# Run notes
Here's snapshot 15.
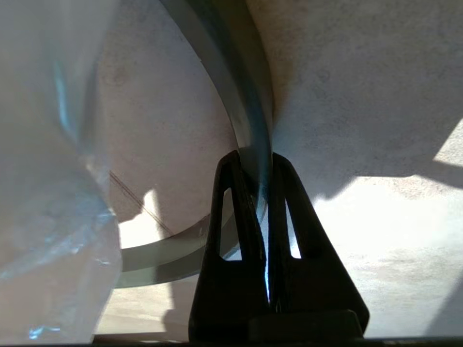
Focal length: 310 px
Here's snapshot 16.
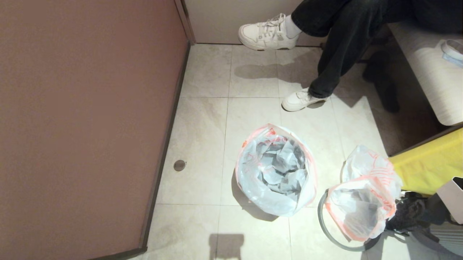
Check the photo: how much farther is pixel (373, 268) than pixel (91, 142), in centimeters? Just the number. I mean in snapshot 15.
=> 7.9
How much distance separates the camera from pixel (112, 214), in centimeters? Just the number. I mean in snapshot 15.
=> 17.0
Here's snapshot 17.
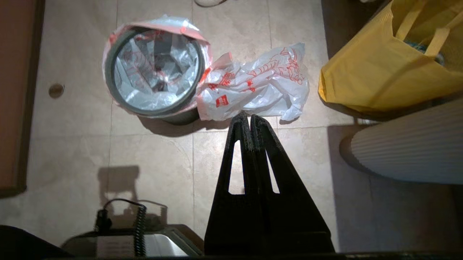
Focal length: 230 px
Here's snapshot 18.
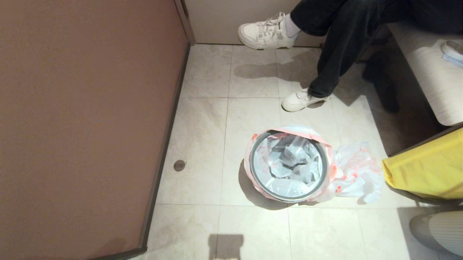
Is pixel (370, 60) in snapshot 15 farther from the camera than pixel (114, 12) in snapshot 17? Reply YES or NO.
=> NO
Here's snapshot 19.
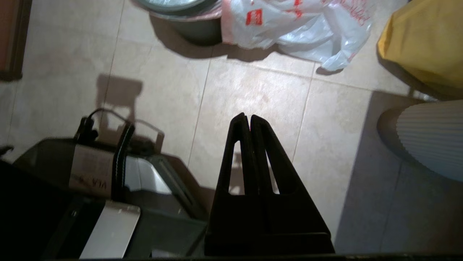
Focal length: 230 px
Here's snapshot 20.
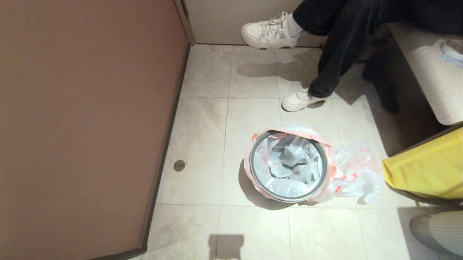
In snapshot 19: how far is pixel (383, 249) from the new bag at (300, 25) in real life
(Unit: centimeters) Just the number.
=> 68.0
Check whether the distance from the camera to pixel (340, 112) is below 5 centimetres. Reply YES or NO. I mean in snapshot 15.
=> NO
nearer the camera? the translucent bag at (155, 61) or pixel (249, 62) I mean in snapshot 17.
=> translucent bag at (155, 61)
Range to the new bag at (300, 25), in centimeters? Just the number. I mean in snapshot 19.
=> 54.0
